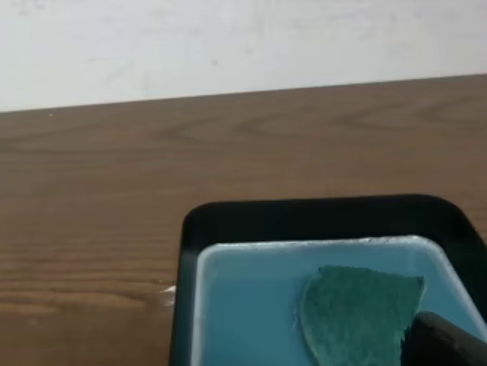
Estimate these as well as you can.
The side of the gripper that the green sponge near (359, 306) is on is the right.
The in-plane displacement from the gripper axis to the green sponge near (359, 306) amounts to 9 cm right and 12 cm down.
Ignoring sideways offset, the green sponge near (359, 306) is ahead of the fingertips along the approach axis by 14 cm.
